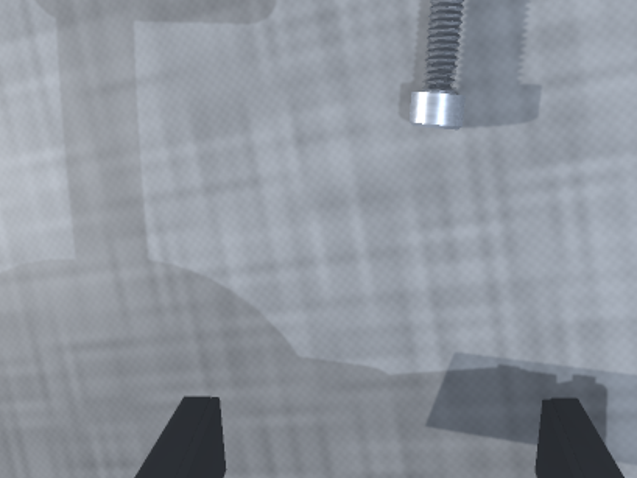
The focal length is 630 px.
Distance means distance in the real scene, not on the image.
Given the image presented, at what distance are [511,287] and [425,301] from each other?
2.2cm

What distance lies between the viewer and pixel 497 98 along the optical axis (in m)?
0.14

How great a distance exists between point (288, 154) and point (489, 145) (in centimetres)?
5.2

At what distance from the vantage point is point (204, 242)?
179 mm

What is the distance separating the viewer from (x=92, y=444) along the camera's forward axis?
8.08 inches

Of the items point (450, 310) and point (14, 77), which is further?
point (14, 77)

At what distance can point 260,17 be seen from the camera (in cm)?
16.2

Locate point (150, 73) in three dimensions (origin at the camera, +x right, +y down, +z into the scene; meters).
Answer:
(-0.045, -0.045, 0.176)

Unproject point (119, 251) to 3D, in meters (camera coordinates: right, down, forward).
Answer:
(-0.057, 0.003, 0.190)

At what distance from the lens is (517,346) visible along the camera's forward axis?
6.00 inches

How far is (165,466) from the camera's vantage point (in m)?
0.13

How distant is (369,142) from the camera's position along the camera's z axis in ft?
0.52

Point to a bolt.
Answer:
[443,42]

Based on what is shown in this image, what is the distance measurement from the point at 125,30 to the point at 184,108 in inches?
1.06

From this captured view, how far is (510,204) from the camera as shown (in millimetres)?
147
